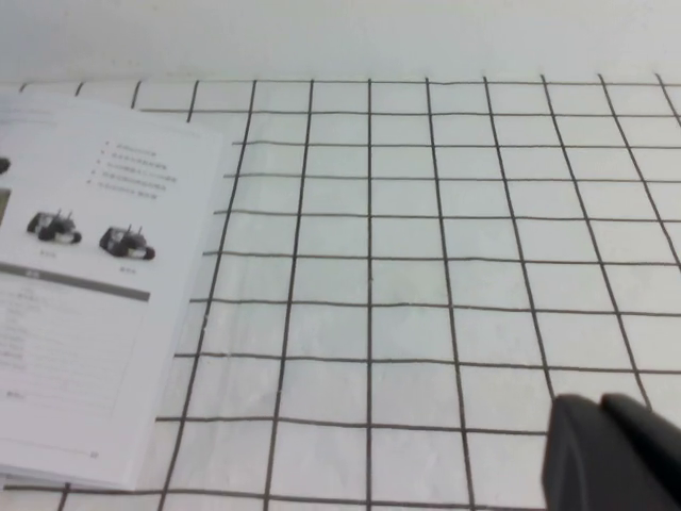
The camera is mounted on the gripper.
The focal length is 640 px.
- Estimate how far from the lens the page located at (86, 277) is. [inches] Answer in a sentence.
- The camera depth at the page located at (86, 277) is 14.5 in.
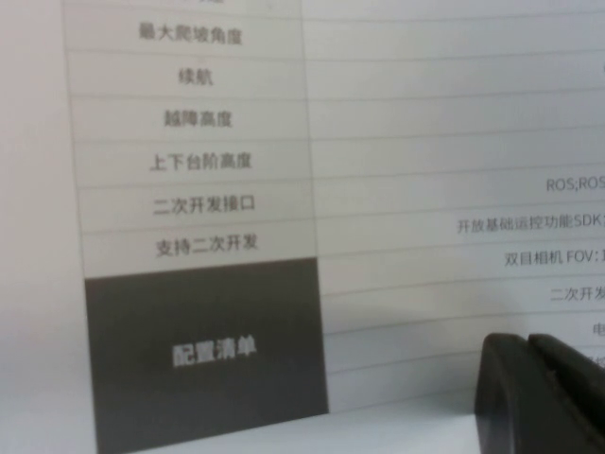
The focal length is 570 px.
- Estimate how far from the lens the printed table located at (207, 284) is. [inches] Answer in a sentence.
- The camera depth at the printed table located at (207, 284) is 4.9 in.
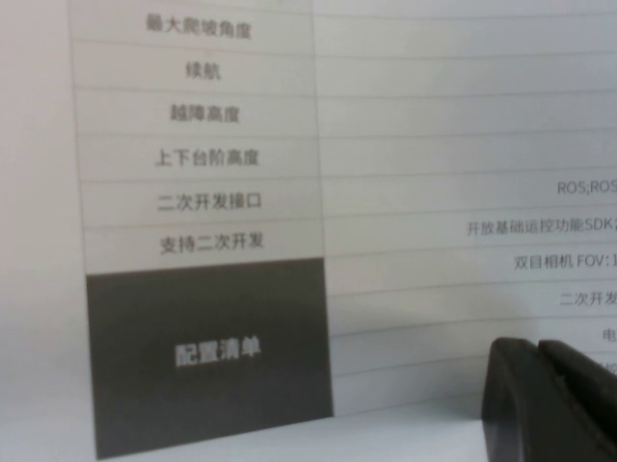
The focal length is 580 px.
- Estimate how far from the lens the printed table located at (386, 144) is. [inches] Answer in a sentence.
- The camera depth at the printed table located at (386, 144) is 5.3 in.
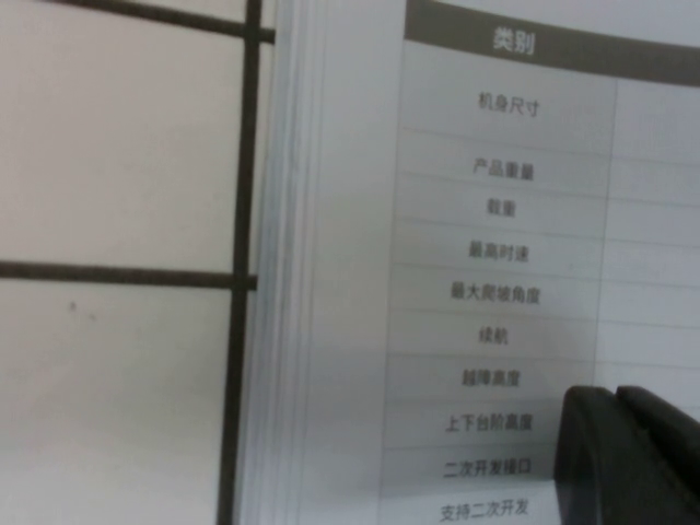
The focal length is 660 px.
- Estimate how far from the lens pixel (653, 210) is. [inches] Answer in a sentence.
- The camera depth at pixel (653, 210) is 5.8 in.
